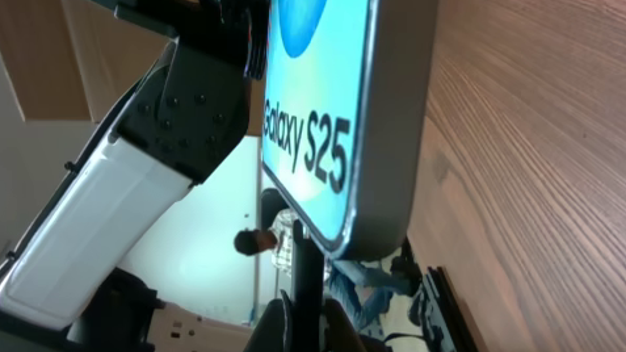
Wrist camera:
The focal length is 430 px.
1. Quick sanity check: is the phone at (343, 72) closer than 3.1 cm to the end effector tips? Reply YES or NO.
NO
